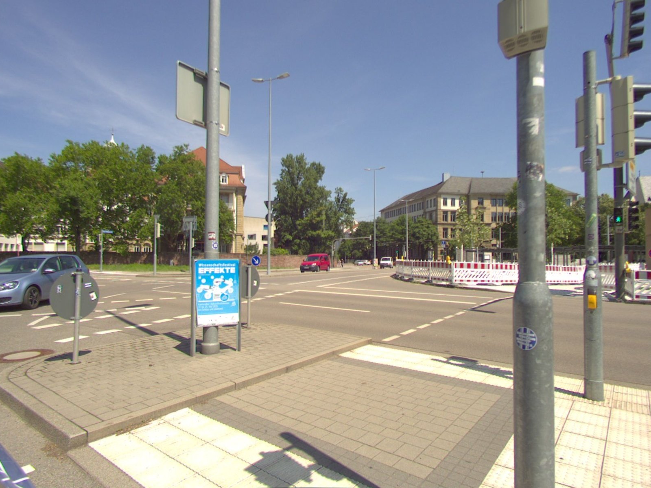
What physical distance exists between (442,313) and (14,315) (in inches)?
418

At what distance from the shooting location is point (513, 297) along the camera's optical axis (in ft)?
46.8

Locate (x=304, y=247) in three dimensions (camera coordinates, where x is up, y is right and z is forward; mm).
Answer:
(-739, -3989, 74476)

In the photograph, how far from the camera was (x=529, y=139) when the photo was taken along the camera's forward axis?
1816 mm

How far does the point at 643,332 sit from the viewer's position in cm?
772

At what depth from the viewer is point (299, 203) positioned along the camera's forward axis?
7855 cm

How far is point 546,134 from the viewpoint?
5.78 feet

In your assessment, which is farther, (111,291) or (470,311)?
(111,291)

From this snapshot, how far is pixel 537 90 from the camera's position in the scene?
1.78 metres

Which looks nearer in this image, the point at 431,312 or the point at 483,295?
the point at 431,312

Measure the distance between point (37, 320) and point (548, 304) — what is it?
13139mm

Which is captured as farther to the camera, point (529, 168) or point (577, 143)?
point (577, 143)

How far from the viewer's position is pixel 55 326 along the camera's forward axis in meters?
8.34

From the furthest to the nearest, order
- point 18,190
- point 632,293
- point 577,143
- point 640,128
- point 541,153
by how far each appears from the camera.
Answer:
point 18,190, point 632,293, point 577,143, point 640,128, point 541,153

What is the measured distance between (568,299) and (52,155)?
218 feet

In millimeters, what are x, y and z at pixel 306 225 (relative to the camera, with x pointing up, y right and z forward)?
(3412, -3540, 76562)

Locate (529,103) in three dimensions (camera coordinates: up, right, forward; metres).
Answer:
(0.61, 0.91, 1.84)

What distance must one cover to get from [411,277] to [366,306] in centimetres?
1248

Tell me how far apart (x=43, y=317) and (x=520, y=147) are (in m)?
11.0

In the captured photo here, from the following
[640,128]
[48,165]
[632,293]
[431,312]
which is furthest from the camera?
[48,165]

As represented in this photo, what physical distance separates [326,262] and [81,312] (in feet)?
99.5

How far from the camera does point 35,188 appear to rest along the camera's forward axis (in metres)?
60.7

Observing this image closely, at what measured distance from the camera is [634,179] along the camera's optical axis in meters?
15.2
